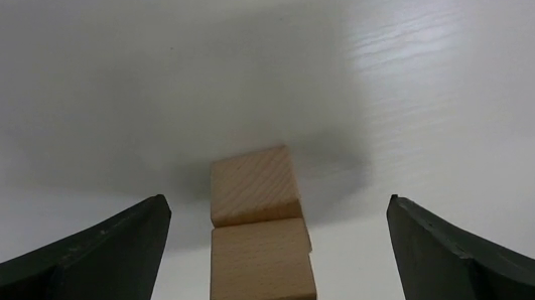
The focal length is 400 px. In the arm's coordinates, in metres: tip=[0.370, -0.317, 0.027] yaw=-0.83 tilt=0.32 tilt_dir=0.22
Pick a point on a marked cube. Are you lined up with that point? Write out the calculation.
Marked cube: at (262, 280)
Spot straight below the gripper: (276, 203)
Offset right in the image ≈ -0.009 m
Offset up in the image ≈ 0.006 m, ignoring height (the point only appears below the landing spot because of the viewpoint)
Image right, in the arm's axes = (cos(yaw), sin(yaw)) = (cos(-0.83), sin(-0.83)) = (0.675, -0.738)
Image up, in the arm's axes = (-sin(yaw), cos(yaw)) = (0.738, 0.675)
Move = offset right * image right + offset up * image up = -0.009 * (0.675, -0.738) + 0.006 * (0.738, 0.675) = (-0.002, 0.011) m
Goal = tip + move = (0.370, -0.317) + (-0.002, 0.011) = (0.368, -0.306) m
Distance to move = sqrt((-0.002)^2 + 0.011^2) = 0.011 m
Lined up (within 0.02 m)? 0.011 < 0.02, so yes
